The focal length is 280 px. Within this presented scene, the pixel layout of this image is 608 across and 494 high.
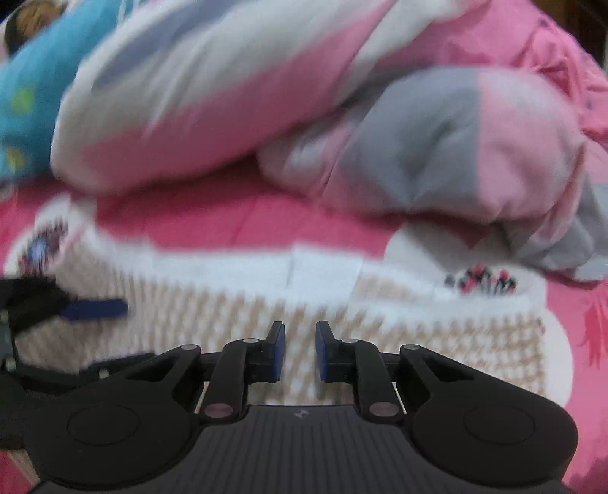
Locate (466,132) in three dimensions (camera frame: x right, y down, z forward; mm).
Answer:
(111, -88, 154)

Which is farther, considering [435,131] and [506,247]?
[506,247]

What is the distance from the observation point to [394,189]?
0.230 m

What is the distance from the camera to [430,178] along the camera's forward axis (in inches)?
7.67

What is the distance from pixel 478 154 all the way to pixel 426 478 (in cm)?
19.0

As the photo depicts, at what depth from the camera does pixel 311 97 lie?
22.9cm

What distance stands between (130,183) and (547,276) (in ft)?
1.607

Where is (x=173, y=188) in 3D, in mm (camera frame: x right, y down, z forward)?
(-160, -97, 338)

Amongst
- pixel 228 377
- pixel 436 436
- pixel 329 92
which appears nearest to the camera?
pixel 436 436

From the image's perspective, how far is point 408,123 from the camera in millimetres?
180

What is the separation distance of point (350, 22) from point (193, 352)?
0.840 feet

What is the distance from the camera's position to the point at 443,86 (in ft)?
0.500

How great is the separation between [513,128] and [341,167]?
5.89 inches

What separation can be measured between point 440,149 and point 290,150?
0.467ft

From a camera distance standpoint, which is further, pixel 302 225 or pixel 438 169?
pixel 302 225

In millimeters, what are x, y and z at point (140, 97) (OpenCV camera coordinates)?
(-141, -148, 197)

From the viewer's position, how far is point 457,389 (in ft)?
0.207

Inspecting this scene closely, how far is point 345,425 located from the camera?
5.6 cm

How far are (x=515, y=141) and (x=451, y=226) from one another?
0.121 meters

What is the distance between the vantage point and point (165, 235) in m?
0.292

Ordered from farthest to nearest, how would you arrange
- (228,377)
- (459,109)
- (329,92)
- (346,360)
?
(329,92) > (459,109) > (346,360) > (228,377)

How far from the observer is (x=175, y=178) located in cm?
33.9

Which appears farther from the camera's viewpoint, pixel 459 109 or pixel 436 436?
pixel 459 109
